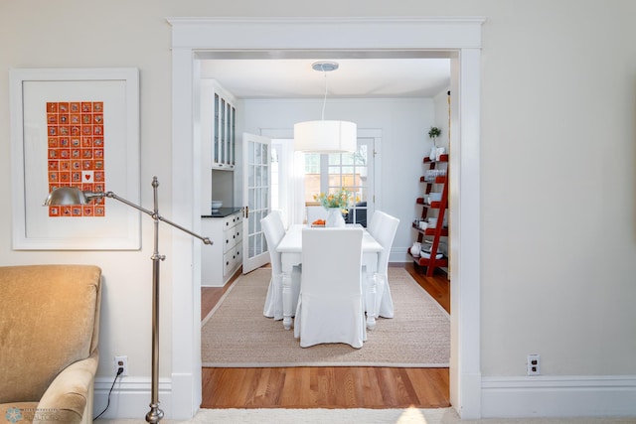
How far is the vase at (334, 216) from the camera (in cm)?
419.1
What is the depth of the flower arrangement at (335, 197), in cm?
419.1
